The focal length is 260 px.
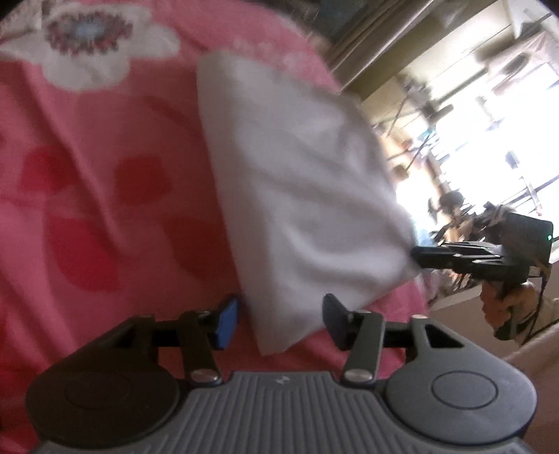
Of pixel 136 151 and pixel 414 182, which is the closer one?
pixel 136 151

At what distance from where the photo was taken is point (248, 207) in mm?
164

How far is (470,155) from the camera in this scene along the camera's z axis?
2.367 m

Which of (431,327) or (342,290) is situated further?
(342,290)

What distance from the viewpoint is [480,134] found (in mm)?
2181

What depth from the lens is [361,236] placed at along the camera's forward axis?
21.7 centimetres

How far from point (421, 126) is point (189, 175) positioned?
9.143 feet

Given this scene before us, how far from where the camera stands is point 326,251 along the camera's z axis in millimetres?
188

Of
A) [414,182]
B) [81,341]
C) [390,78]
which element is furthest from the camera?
[414,182]

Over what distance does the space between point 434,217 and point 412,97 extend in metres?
0.943

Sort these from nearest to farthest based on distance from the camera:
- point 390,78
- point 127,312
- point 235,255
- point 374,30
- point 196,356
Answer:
point 196,356, point 127,312, point 235,255, point 374,30, point 390,78

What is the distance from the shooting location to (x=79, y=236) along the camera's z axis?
120 millimetres

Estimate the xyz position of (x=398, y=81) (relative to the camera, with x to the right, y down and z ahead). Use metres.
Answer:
(0.874, -1.200, 1.531)

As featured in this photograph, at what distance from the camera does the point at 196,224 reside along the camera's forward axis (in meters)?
0.175

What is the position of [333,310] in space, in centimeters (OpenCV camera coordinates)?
(2.5, 3.3, 11.9)

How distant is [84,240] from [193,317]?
0.301 feet

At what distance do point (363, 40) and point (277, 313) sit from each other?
1.820m

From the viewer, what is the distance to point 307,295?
0.540 ft

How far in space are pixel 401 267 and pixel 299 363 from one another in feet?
0.457

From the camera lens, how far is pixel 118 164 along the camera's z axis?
0.153 m

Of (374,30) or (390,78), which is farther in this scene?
(390,78)

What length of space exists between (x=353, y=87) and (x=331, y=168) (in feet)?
6.406

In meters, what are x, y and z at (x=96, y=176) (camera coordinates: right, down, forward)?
(-0.125, -0.043, 0.138)
